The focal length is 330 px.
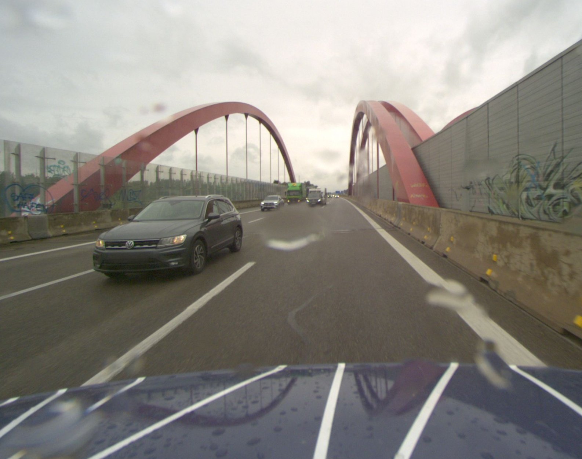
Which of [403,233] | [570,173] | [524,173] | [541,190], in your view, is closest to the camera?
[570,173]

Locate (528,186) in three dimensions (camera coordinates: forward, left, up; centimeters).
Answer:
(834, -663, 118)

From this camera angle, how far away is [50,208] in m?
18.6

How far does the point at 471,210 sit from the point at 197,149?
100 feet

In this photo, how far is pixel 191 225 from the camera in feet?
25.1

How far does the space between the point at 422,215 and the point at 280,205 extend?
26.6 m

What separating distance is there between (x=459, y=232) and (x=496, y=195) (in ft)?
17.8

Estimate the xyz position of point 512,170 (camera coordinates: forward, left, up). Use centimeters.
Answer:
(906, -669, 175)

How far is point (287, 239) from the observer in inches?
507

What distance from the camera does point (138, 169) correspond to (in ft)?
84.0

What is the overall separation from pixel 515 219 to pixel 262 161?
5941 centimetres

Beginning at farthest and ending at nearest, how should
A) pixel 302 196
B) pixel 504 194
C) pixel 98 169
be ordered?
pixel 302 196 → pixel 98 169 → pixel 504 194

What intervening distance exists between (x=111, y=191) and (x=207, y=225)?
57.9 feet

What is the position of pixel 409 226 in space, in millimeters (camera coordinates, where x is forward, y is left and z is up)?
(11410, -4258, 80)

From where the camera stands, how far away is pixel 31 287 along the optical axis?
25.8 ft

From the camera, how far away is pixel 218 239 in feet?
27.0

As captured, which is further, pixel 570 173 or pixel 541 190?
pixel 541 190

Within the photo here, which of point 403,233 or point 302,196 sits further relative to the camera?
point 302,196

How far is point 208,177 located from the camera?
120ft

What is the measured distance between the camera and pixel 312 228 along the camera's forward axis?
1613cm

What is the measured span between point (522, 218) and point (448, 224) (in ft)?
11.7

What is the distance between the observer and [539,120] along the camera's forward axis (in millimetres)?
7578

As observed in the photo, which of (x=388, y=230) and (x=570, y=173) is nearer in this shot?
(x=570, y=173)
